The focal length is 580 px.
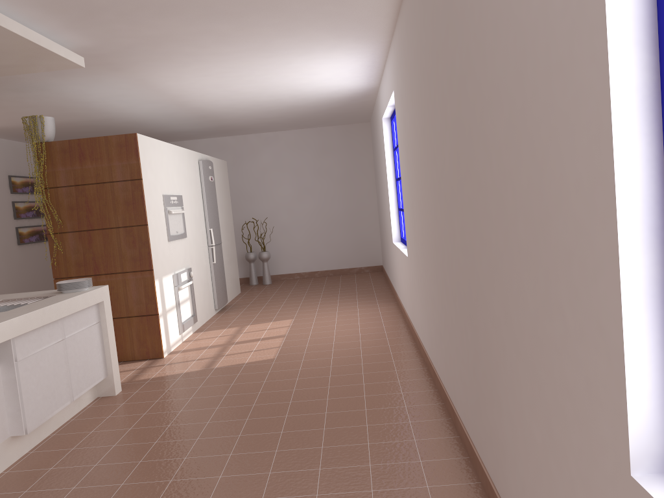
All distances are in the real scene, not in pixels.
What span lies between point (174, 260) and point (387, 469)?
145 inches

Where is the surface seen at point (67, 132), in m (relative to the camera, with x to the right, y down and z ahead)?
(-3.54, -1.56, 7.68)

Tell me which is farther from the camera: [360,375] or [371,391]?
[360,375]

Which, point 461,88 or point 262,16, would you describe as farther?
point 262,16

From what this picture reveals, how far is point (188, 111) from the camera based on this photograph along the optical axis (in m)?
6.95

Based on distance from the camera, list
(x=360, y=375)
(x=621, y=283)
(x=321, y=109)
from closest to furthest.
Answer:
(x=621, y=283) → (x=360, y=375) → (x=321, y=109)

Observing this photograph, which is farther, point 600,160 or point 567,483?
point 567,483

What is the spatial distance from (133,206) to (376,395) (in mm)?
2773

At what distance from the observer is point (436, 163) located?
116 inches

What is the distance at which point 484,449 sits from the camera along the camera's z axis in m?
2.36

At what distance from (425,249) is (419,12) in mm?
1423

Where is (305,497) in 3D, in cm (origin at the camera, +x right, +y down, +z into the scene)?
(-11, 107, 247)

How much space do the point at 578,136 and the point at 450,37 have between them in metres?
1.30

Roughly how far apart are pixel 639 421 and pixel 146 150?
192 inches

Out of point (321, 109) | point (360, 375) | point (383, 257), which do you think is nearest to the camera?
point (360, 375)

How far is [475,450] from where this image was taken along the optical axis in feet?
8.34

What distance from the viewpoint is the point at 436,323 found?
3.50 meters

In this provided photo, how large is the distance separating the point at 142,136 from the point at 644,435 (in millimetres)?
4871

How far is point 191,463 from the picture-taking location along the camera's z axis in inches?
115

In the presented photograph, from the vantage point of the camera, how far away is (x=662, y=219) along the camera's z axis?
1.00 metres

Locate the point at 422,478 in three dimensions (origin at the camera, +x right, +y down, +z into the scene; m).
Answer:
(0.40, 1.01, 2.53)

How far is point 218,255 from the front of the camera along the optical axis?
7.32m

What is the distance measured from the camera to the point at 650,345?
1.02 m
